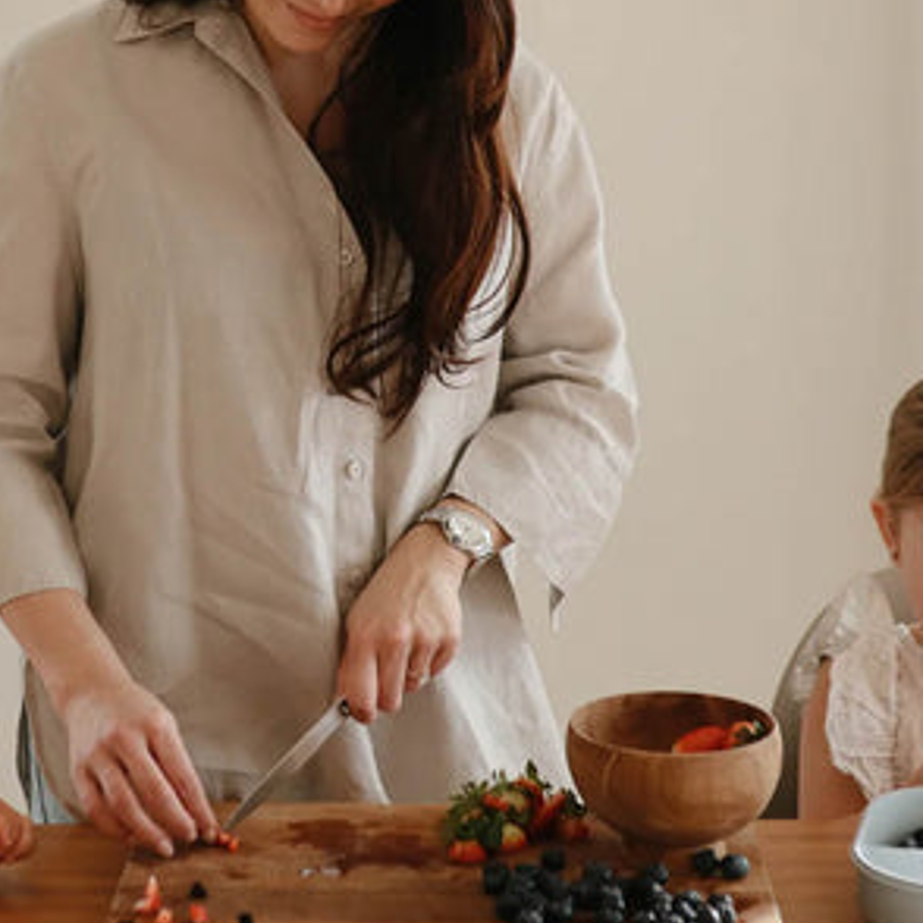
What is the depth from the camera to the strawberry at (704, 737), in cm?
172.3
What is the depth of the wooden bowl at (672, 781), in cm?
164.2
